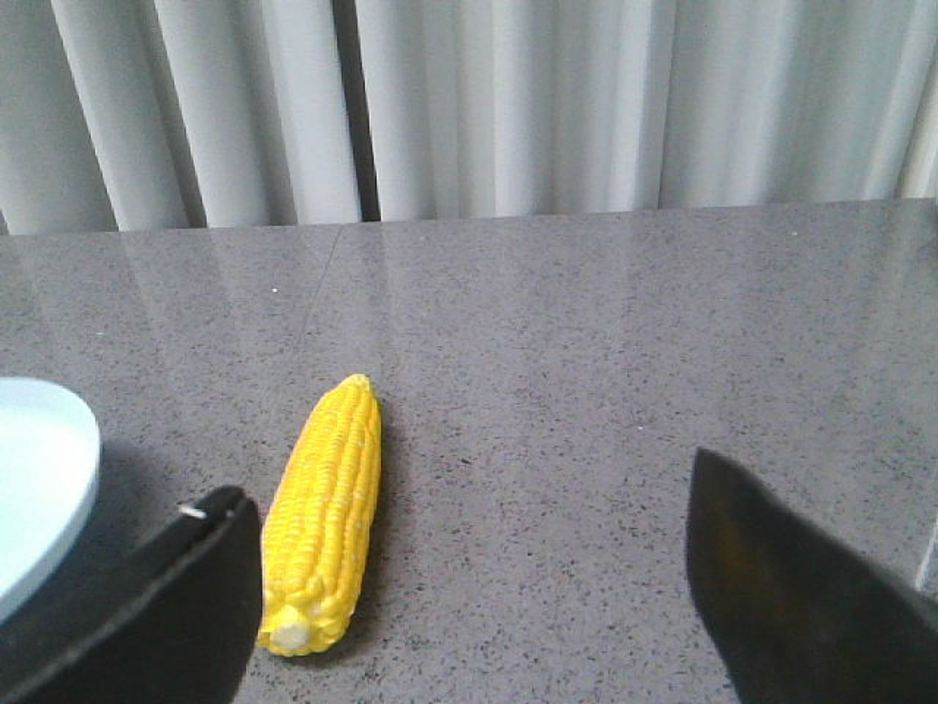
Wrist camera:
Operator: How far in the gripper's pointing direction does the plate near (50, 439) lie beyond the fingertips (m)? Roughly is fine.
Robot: 0.26 meters
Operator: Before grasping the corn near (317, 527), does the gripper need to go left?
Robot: Yes
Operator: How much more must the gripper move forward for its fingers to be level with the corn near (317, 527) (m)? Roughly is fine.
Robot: 0.16 meters
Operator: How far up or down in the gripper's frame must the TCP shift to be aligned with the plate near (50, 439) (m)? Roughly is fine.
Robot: Down by 0.13 meters
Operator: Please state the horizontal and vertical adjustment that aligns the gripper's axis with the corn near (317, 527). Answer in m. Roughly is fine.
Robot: Left by 0.07 meters, down by 0.11 meters
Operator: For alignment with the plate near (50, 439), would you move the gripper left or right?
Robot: Left
